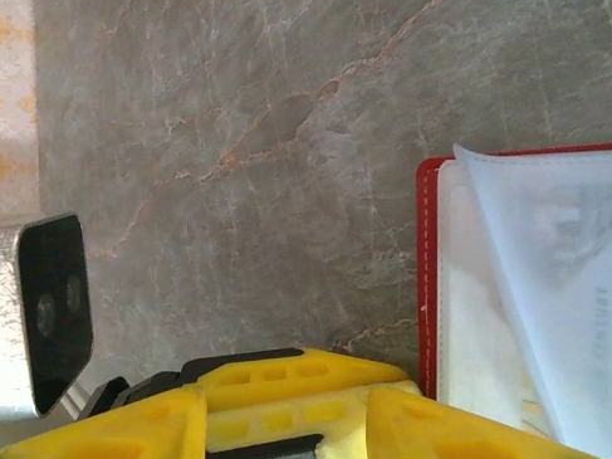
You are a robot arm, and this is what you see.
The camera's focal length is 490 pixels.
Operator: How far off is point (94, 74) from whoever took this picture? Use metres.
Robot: Maybe 0.331 m.
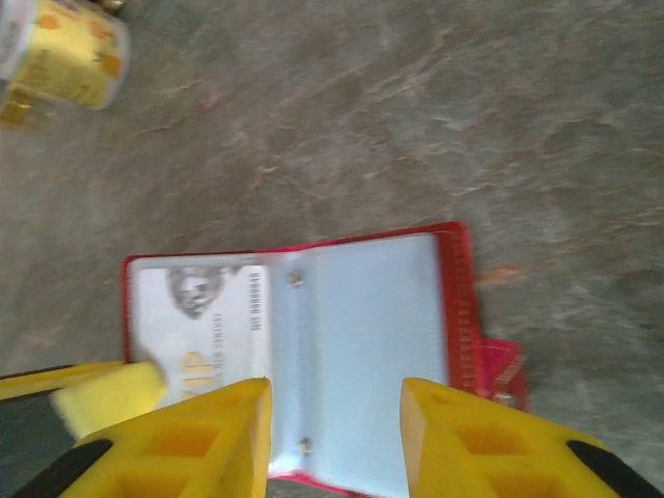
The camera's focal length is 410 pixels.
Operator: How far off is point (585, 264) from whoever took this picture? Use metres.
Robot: Maybe 0.124 m.
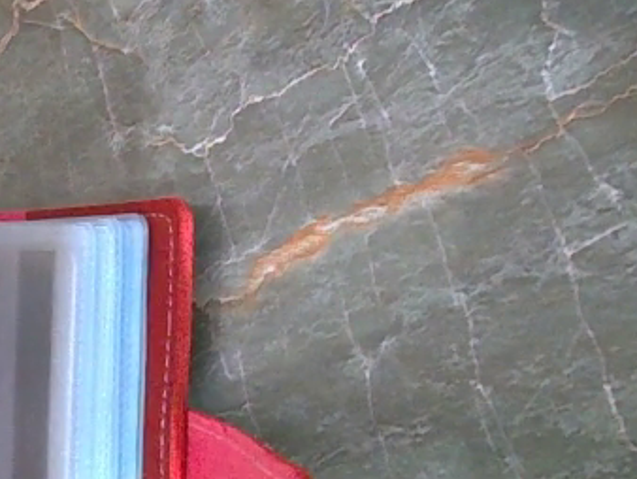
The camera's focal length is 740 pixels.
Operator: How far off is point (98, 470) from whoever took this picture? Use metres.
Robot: Maybe 0.129 m.
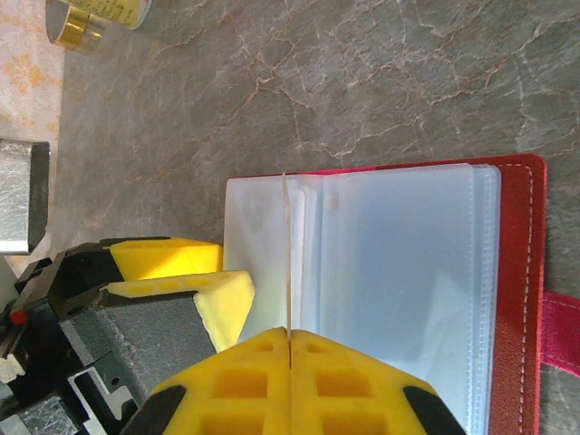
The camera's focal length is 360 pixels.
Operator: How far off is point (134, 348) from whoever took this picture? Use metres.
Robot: Maybe 0.131 m.
